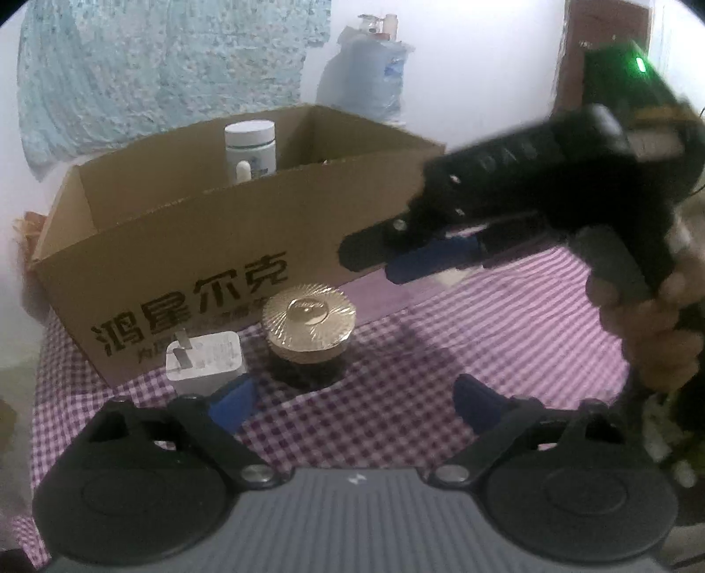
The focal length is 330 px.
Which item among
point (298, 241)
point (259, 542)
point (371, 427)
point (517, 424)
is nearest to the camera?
point (259, 542)

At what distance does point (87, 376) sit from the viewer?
17.5 centimetres

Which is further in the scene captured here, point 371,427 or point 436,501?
point 371,427

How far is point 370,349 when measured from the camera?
22.3cm

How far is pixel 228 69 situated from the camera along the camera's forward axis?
100.1cm

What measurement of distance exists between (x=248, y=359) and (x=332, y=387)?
2.28 inches

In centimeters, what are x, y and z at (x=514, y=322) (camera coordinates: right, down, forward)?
(13.6, 1.9, 26.1)

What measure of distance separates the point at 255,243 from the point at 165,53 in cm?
126.1

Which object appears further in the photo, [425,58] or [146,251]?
[425,58]

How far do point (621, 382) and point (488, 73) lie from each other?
7.062 ft

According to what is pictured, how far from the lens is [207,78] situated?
38.56 inches

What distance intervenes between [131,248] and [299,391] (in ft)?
0.414

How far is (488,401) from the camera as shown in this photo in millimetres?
102

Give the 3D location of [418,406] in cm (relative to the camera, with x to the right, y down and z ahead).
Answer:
(3.8, 6.5, 19.4)

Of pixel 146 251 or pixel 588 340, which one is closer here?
pixel 146 251

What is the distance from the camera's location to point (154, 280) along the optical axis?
0.158m

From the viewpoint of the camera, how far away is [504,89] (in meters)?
1.762

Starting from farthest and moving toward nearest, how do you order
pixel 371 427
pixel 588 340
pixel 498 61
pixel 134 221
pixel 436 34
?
pixel 498 61 → pixel 436 34 → pixel 588 340 → pixel 371 427 → pixel 134 221

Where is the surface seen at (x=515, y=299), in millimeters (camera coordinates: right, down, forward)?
(148, 0, 283)

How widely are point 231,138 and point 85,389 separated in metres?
0.243

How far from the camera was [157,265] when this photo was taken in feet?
0.507

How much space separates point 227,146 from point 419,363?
25.4cm

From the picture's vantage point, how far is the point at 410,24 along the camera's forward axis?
1203 millimetres
